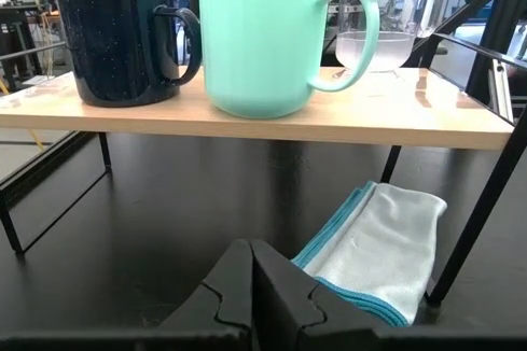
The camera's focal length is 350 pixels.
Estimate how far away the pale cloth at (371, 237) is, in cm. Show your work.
Real span ≈ 10.2 cm
Opposite edges: (332, 216), (431, 270)
Apparent span = √((431 - 332)² + (270 - 216)²) = 113 px
Depth = focal length · real span / apparent span = 350 · 10.2 / 113 = 31.6 cm
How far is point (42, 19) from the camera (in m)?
3.652
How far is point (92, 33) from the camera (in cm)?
24.8
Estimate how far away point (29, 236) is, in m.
0.382
